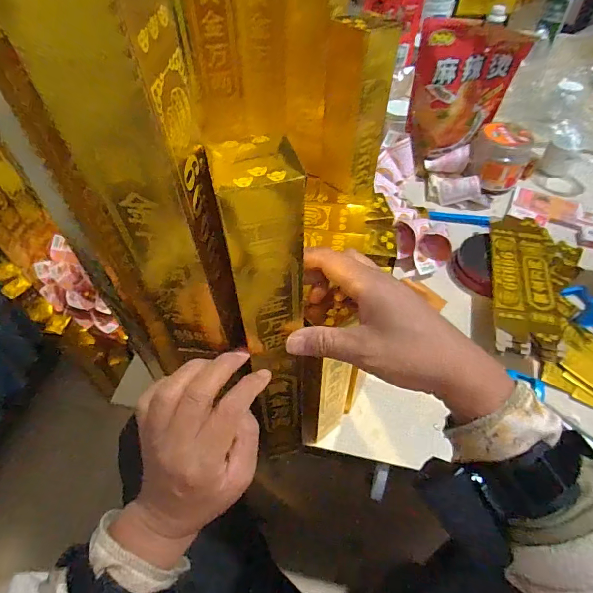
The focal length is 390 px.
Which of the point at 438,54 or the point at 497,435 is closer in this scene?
the point at 497,435

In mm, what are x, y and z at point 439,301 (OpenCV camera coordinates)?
(219, 7, 605)

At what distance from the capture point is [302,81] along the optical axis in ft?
1.246

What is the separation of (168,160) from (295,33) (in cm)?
26.3

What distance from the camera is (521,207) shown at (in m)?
0.772

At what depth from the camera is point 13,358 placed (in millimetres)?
871

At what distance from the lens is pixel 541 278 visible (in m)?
0.586

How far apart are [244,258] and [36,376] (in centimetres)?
93.5

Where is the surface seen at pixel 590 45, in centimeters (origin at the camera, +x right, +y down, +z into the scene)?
(69.7, -59.4, 93.5)

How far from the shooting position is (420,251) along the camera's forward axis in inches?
25.96

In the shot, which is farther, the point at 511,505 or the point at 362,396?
the point at 362,396

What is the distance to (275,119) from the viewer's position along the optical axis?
40.8 cm

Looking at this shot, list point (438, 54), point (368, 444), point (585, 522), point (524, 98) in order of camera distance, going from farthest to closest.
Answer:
point (524, 98), point (438, 54), point (368, 444), point (585, 522)

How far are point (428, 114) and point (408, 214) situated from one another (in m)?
0.224

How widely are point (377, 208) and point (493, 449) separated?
24.8 centimetres

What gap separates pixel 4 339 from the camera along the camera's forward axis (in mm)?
846

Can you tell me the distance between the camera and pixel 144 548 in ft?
0.942

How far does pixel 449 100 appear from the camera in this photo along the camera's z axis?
74.5 centimetres

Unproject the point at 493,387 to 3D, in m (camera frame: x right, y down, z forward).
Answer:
(0.124, 0.057, 0.248)

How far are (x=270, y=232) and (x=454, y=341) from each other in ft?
0.468

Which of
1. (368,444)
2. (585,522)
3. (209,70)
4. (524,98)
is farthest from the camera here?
(524,98)

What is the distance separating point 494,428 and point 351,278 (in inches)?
5.08

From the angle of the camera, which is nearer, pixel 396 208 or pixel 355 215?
pixel 355 215
